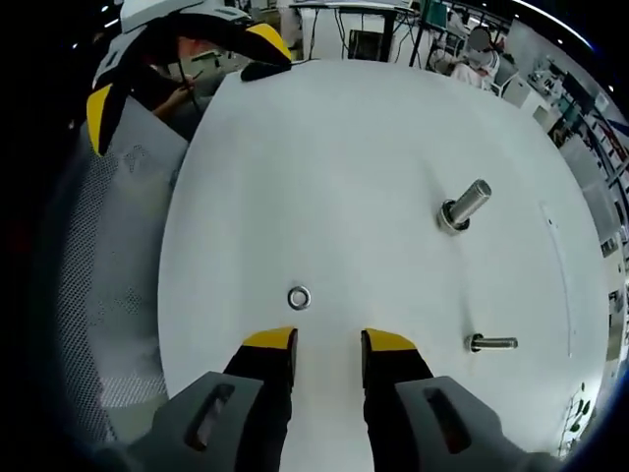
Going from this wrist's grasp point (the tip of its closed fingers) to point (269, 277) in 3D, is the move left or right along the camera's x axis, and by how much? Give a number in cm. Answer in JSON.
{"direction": "left", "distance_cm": 4.7}

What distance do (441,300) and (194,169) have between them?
1.005ft

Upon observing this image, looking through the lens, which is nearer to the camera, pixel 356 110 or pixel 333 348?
pixel 333 348

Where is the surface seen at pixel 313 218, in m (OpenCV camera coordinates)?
(-0.008, -0.019, 0.187)

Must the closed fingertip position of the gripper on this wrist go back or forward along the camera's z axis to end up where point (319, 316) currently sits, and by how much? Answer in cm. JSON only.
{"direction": "forward", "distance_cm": 2.9}

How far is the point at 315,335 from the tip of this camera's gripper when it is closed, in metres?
0.027

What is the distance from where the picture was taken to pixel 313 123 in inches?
9.52

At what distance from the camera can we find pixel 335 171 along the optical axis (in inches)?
8.20

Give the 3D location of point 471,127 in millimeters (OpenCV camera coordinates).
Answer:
(271, -204, 265)

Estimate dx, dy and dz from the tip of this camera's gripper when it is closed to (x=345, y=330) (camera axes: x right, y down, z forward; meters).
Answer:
(0.014, 0.009, 0.024)

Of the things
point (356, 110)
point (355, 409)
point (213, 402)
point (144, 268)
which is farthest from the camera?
point (356, 110)

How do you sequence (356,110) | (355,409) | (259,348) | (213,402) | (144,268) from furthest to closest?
(356,110) > (144,268) > (355,409) > (259,348) > (213,402)

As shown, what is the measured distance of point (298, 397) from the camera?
0.420 ft

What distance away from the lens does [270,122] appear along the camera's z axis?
0.244 m

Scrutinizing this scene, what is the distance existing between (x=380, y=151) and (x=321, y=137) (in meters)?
0.073

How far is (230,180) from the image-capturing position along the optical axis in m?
0.205

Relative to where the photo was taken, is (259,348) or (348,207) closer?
(259,348)

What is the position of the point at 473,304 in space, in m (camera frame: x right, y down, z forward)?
(0.144, 0.062, 0.154)

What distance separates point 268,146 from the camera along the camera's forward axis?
0.225 metres

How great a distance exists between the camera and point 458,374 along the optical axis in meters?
0.129

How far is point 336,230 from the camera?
18.2 cm

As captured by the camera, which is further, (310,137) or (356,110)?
(356,110)

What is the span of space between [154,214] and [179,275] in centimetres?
9.2

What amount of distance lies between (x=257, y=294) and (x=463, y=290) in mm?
186

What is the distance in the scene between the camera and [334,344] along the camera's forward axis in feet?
0.478

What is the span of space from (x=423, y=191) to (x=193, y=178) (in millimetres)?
265

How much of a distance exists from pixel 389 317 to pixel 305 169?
0.163 meters
